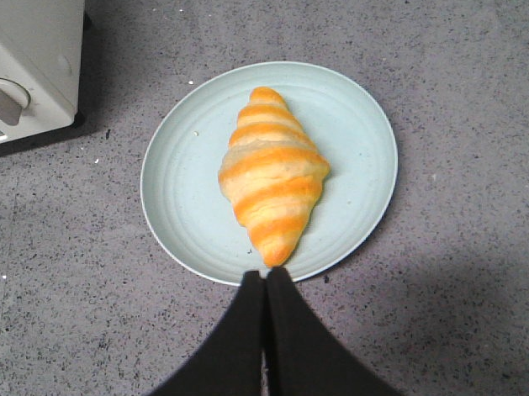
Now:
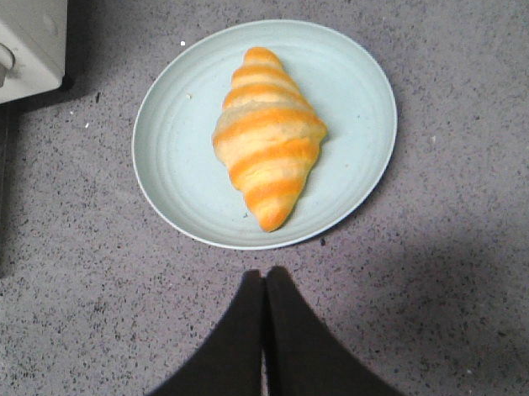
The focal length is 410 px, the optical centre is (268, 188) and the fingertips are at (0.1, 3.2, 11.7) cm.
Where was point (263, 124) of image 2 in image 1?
[268, 162]
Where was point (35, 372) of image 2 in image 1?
out of view
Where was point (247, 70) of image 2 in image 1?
[253, 109]
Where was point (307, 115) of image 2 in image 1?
[310, 154]
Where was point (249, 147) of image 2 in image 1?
[254, 184]
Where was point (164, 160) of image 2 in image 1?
[171, 195]
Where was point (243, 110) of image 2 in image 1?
[248, 148]
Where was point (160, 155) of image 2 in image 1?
[167, 190]
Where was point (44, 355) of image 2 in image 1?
[47, 392]
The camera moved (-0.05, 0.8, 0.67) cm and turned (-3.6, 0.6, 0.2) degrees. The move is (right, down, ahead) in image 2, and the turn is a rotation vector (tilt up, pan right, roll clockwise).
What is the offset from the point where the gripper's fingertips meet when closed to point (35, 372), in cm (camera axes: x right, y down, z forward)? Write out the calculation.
Same point in image 1: out of view, so can't triangulate
Estimated depth ≈ 28.9 cm
Right of the camera ≈ -16.2 cm
Down from the camera ≈ 12.8 cm
From the fingertips = (right, down, depth) - fingertips = (-16.2, 12.8, 28.9) - (0.1, 3.2, 11.7) = (-16.3, 9.6, 17.2) cm
Would the fingertips close on that exact spot? no
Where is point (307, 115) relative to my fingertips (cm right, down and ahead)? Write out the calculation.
Same point in image 1: (310, 154)
Lens distortion: small
Without the rotation = (310, 154) rotated by (3.6, -0.6, -0.2) degrees = (306, 128)
Shift in y = 128 - 115 = 13 px
Pixels from centre = 128 - 188 = -60 px
Depth = (focal length × move down - pixels from centre × move ahead) / shift = (410 × 0.8 - (-60) × 0.67) / 13 = (328 - (-40.2)) / 13 = 368.2 / 13 = 28.3 cm
Right of the camera = (x - centre x) × depth / focal length = (307 - 268) × 28.3 / 410 = 2.7 cm
Down from the camera = (y - centre y) × depth / focal length = (115 - 188) × 28.3 / 410 = -5.0 cm
From the fingertips = (right, down, depth) - fingertips = (2.7, -5.0, 28.3) - (0.1, 3.2, 11.7) = (2.6, -8.2, 16.6) cm
Would the fingertips close on that exact spot? no
